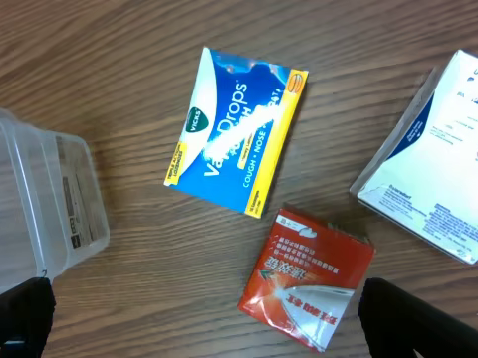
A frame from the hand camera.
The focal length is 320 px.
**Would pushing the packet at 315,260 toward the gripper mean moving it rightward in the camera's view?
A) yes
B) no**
B

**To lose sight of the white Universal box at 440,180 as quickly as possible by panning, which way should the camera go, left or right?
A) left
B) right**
A

